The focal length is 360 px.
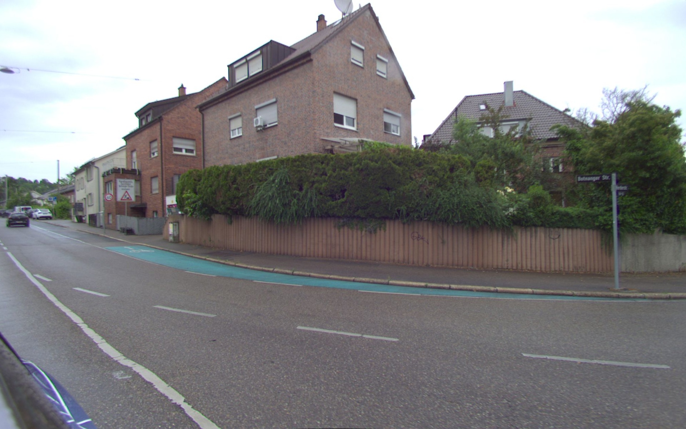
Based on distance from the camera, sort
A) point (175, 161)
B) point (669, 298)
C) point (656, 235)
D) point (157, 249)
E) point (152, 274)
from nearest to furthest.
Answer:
point (669, 298) < point (152, 274) < point (656, 235) < point (157, 249) < point (175, 161)

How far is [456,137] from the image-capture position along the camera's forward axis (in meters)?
23.5

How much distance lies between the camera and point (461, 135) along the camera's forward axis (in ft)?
77.0

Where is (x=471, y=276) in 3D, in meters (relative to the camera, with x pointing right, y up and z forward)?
(4.11, -1.88, 10.97)

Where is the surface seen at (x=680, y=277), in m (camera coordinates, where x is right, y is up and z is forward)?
(11.97, -2.20, 12.45)

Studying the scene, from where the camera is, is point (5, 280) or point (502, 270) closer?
point (5, 280)

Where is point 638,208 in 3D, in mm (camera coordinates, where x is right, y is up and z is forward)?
(10639, 154, 12616)

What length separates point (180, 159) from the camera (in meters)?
28.0

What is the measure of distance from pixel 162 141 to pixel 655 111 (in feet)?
93.6

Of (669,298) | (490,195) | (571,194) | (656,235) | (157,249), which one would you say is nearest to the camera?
(669,298)

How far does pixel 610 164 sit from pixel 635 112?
177 centimetres

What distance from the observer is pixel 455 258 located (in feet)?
42.3

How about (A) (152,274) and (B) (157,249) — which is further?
(B) (157,249)

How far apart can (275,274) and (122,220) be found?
2286 centimetres

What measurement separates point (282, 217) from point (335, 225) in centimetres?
217

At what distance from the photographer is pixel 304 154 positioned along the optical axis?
54.9ft

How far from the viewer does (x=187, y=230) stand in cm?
1945

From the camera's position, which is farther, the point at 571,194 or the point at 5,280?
the point at 571,194

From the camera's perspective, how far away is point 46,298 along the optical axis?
7.02 metres

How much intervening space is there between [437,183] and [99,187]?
3801 cm

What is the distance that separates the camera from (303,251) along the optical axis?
46.7 ft

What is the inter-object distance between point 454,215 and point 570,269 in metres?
4.73

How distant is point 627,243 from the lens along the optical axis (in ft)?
42.8
